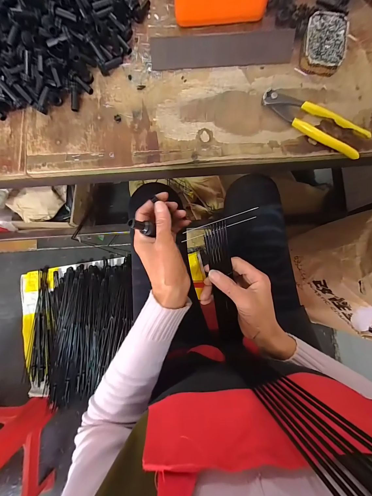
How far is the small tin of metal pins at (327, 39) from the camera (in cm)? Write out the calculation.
Edge pixels: (332, 11), (319, 75)
Physical size ~ 10.1 cm
Size in the image = sqrt((332 - 319)**2 + (75 - 11)**2) = 65 px
Focal length ~ 220 px
Distance from the camera = focal length * physical size / size in the image = 220 * 10.1 / 65 = 34.2 cm
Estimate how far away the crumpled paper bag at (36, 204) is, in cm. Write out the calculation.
Edge pixels: (5, 204), (66, 200)
Physical size ~ 22.6 cm
Size in the image = sqrt((66 - 5)**2 + (204 - 200)**2) = 61 px
Distance from the camera = focal length * physical size / size in the image = 220 * 22.6 / 61 = 81.5 cm
